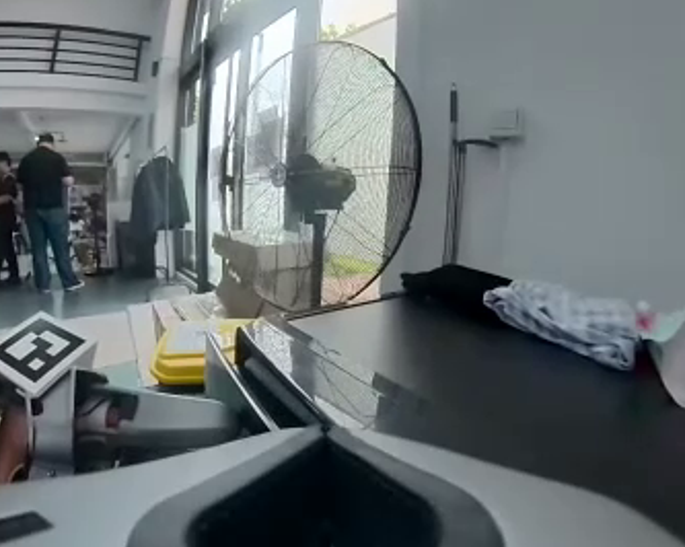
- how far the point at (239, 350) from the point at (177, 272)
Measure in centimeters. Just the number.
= 424.1
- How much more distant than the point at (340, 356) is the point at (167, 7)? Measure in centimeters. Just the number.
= 301.7
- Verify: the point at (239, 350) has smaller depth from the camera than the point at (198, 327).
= Yep.
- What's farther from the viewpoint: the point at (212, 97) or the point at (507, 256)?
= point at (212, 97)
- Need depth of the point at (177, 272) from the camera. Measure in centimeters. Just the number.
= 396.6
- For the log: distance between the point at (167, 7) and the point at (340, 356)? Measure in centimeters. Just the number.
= 557.6
